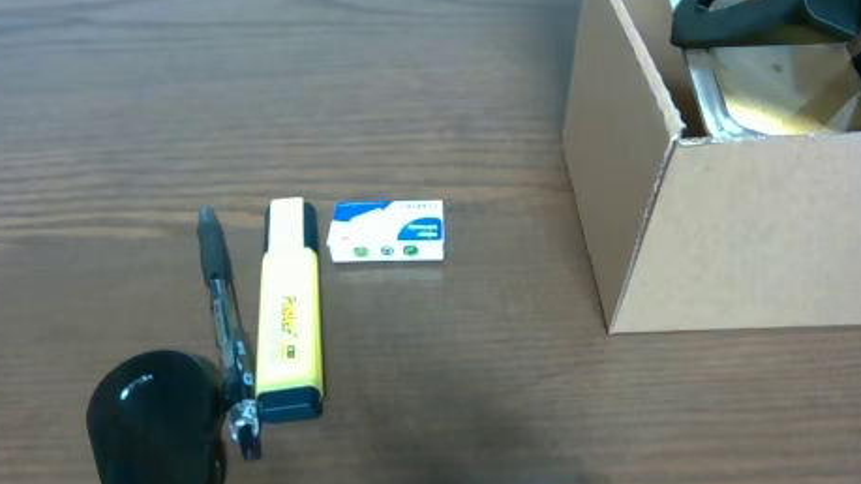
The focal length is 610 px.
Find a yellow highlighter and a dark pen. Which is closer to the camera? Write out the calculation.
Yellow highlighter: at (287, 314), depth ~ 25.0 cm
Dark pen: at (212, 250), depth ~ 28.3 cm
Comparison: 25.0 < 28.3
Closer to the camera: yellow highlighter
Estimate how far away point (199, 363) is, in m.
0.237
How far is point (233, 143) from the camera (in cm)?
34.9
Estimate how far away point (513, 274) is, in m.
0.280
